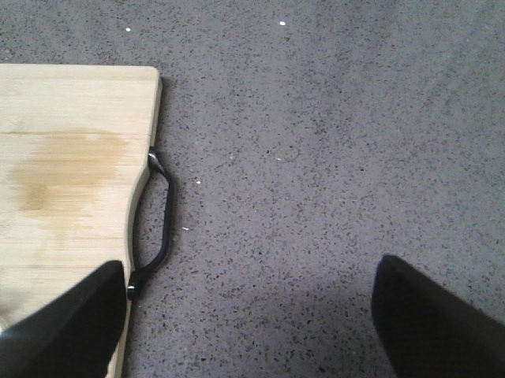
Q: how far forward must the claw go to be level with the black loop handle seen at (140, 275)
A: 115 mm
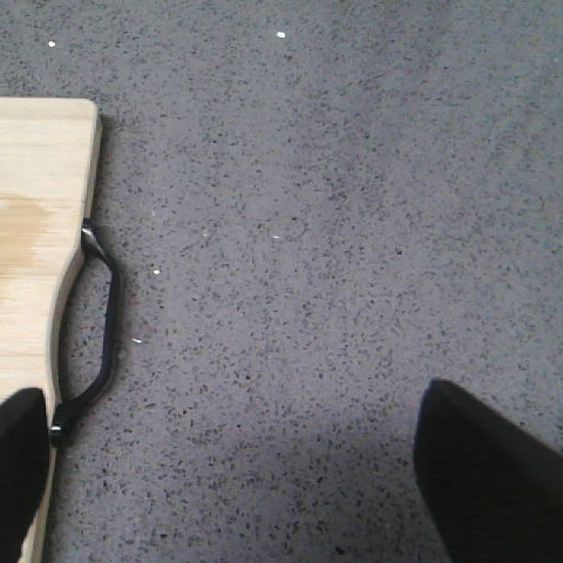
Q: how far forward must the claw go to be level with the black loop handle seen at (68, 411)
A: 114 mm
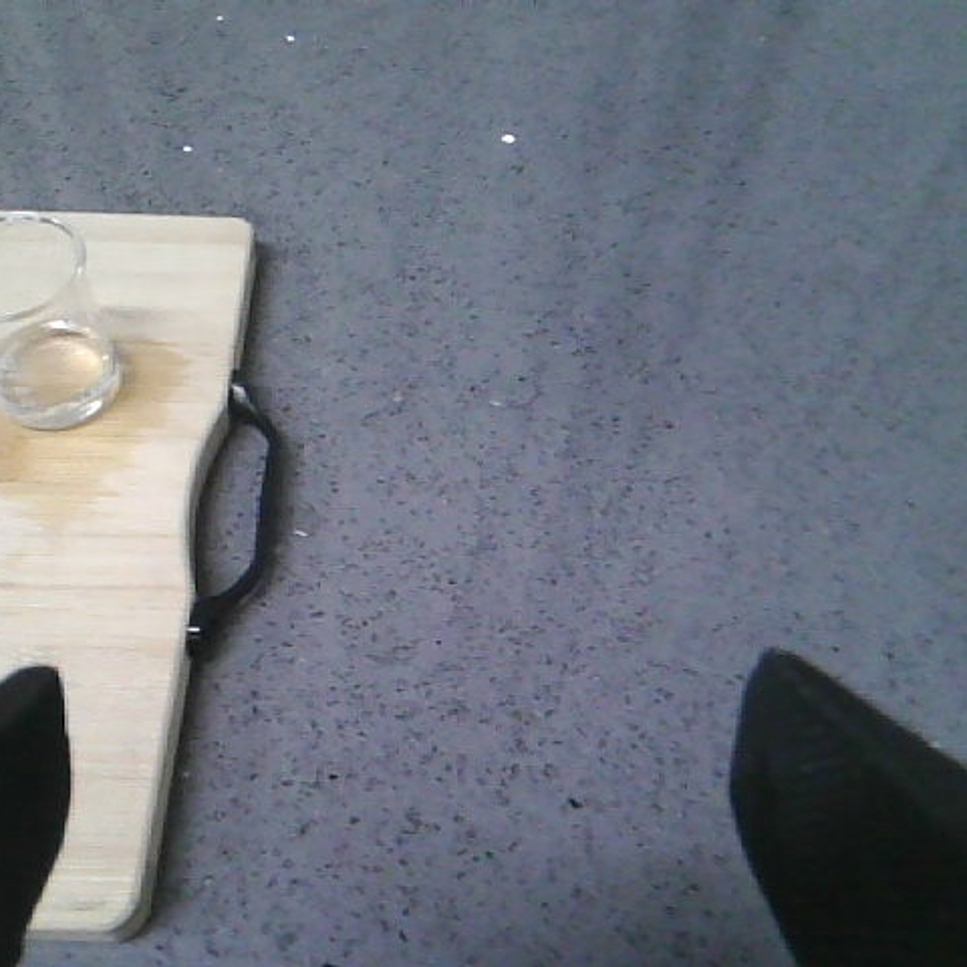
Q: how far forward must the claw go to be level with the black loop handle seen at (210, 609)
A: 183 mm
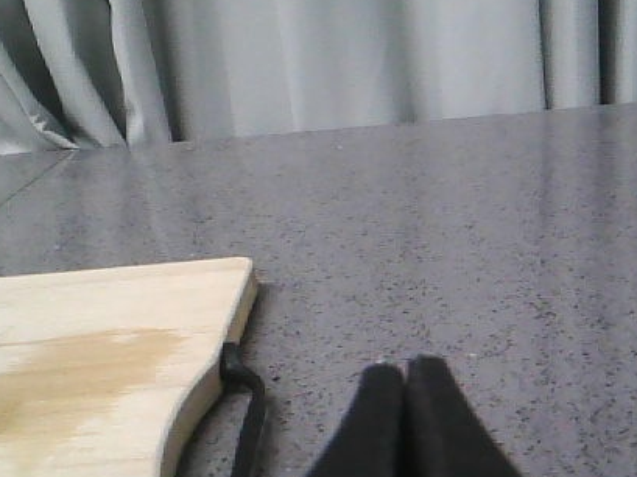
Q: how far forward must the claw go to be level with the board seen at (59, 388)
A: 149 mm
